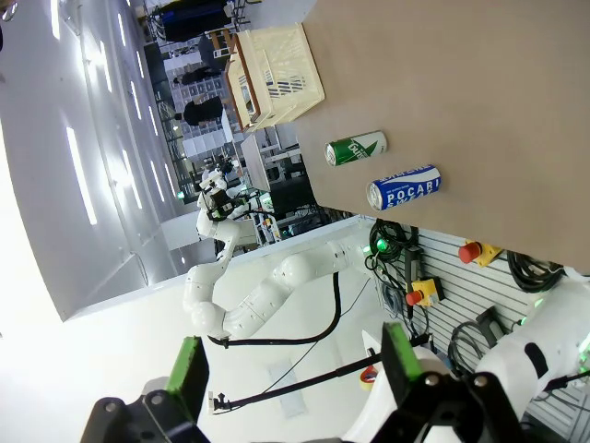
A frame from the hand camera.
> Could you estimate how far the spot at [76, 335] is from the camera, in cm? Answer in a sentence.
From the viewpoint of this photo, the spot at [76, 335] is 152.2 cm away.
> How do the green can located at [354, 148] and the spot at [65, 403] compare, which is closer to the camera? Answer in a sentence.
Checking the green can located at [354, 148] against the spot at [65, 403], the one with less depth is the green can located at [354, 148].
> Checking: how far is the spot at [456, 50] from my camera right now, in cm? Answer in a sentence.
The spot at [456, 50] sits 42.7 cm from the camera.
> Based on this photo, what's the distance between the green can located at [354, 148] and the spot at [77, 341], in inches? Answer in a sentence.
The vector from the green can located at [354, 148] to the spot at [77, 341] has a length of 68.2 in.
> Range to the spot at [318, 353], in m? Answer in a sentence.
In camera coordinates, the spot at [318, 353] has a depth of 1.607 m.
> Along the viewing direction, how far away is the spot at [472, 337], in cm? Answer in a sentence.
The distance from the camera to the spot at [472, 337] is 76.5 cm.
